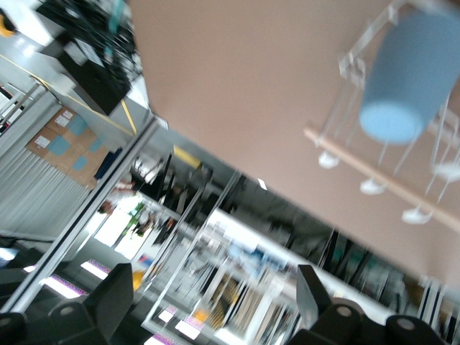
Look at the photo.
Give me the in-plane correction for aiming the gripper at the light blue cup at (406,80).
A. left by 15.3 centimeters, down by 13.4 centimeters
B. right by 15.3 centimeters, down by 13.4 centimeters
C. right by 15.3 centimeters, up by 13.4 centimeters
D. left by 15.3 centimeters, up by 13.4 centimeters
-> C
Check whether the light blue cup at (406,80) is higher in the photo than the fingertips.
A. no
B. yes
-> B
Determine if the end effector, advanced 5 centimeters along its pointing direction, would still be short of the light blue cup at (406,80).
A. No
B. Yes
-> B
